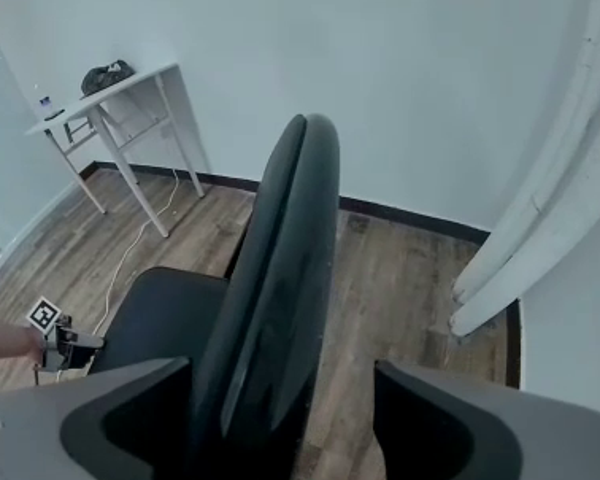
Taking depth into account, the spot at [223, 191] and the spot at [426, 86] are 119 cm apart.
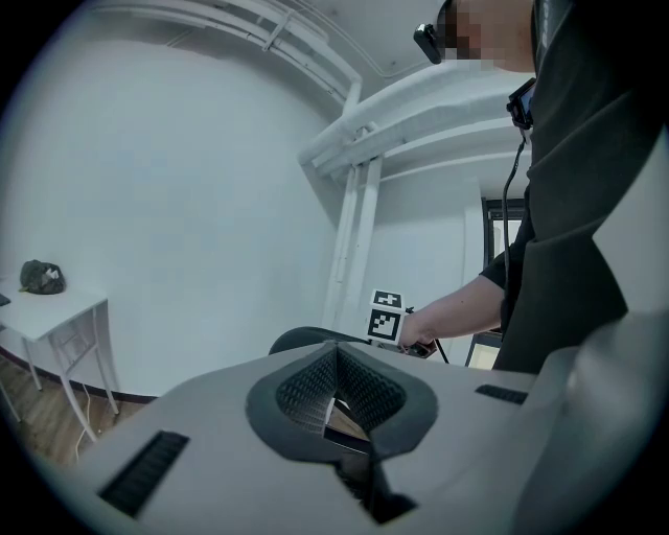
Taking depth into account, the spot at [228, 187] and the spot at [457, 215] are 143 cm apart.
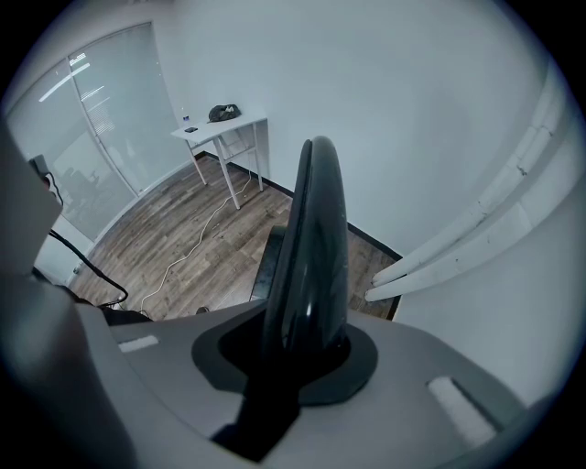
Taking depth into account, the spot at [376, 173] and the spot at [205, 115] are 208 cm apart.
